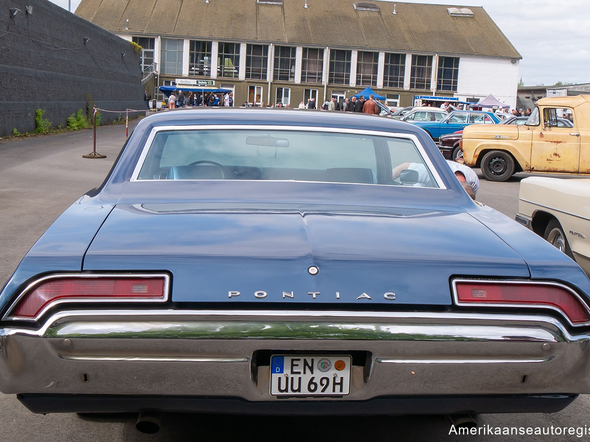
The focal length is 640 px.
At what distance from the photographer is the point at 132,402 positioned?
2.22m

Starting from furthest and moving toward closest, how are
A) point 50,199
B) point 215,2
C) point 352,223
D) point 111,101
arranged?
point 215,2 > point 111,101 > point 50,199 > point 352,223

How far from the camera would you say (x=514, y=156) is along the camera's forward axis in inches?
602

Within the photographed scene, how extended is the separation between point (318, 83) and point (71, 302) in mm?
62418

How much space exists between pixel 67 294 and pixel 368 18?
220ft

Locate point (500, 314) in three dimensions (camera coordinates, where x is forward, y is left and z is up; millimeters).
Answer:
(2286, -731, -334)

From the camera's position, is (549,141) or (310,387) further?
(549,141)

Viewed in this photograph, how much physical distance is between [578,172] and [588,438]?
41.5 feet

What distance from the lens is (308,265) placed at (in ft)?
7.32

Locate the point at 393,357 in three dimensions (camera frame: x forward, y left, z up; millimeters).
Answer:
(2210, -338, -469)

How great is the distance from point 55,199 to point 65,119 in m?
14.9

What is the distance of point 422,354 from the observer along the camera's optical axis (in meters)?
2.22

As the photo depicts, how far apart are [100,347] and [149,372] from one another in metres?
0.18

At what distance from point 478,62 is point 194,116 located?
63.7 metres

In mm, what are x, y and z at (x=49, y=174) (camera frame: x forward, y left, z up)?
(12613, 4809, 917)

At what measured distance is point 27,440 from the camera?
2915 mm

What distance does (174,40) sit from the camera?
61.9 m

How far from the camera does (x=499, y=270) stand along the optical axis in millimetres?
2311

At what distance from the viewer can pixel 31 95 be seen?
1997 centimetres

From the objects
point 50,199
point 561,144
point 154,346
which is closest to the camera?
point 154,346

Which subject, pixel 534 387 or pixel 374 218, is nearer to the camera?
pixel 534 387

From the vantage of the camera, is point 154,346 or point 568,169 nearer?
point 154,346

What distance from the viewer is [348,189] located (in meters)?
3.23
